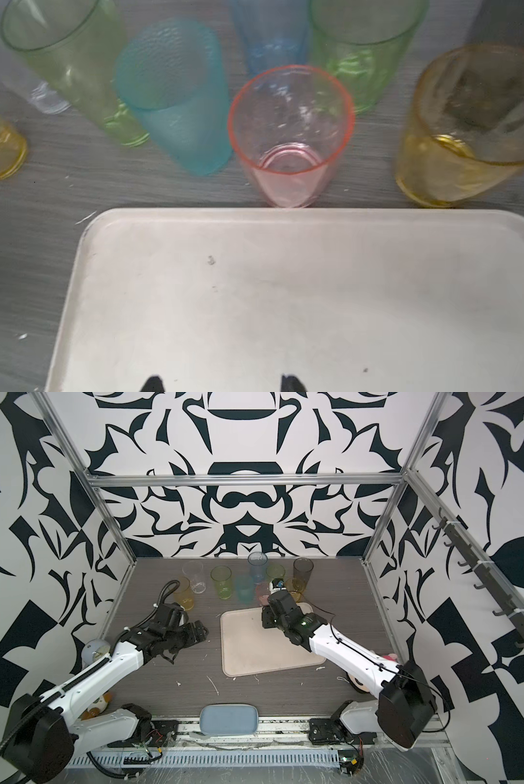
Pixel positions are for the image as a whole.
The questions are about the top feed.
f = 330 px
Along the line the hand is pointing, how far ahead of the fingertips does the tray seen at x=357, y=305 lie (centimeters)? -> 13.2
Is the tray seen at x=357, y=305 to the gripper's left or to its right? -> right
